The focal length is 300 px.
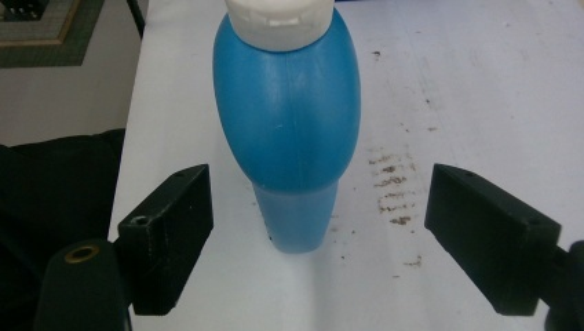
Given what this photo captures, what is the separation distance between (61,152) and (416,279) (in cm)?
42.9

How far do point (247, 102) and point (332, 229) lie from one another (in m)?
0.169

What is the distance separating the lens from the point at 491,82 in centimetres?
29.8

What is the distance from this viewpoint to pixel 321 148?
97 millimetres

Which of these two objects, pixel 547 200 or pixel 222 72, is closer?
pixel 222 72

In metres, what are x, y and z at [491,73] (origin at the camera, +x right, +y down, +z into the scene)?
(0.203, -0.093, 0.302)

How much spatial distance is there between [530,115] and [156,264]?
34.0cm

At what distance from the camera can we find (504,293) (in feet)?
0.233

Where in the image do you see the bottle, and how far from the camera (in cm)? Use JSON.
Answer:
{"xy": [289, 116], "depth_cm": 9.3}

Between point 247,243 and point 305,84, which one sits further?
point 247,243

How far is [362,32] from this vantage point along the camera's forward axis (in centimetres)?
33.2

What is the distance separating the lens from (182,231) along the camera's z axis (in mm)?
78

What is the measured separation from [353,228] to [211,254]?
0.375 ft

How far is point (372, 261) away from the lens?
9.02 inches

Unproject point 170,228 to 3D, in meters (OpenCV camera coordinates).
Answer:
(-0.029, 0.015, 0.072)

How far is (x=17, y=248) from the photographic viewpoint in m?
0.332

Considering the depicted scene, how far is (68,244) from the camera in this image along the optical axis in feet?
1.154

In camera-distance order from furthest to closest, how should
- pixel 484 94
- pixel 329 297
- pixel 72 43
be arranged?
pixel 72 43 > pixel 484 94 > pixel 329 297
